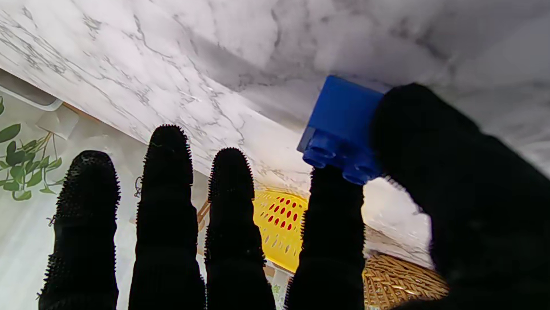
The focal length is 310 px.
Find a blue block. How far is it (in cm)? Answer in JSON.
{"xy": [341, 124], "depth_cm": 8.8}
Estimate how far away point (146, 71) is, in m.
0.187
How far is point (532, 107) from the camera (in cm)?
7.6
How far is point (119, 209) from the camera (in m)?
0.717
